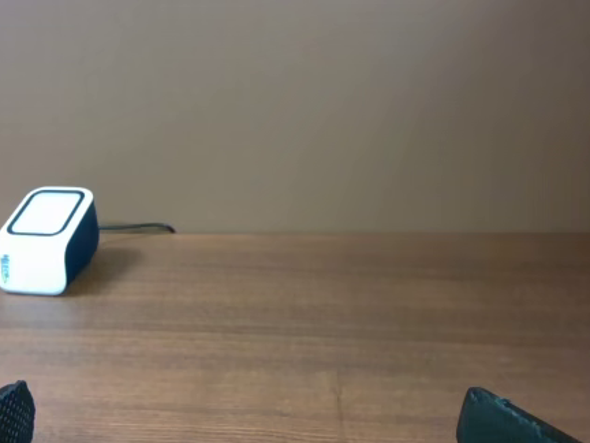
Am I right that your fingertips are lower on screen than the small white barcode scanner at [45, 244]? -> Yes.
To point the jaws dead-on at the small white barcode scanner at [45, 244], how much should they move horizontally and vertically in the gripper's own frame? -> 22.0 centimeters to the left, 12.7 centimeters down.
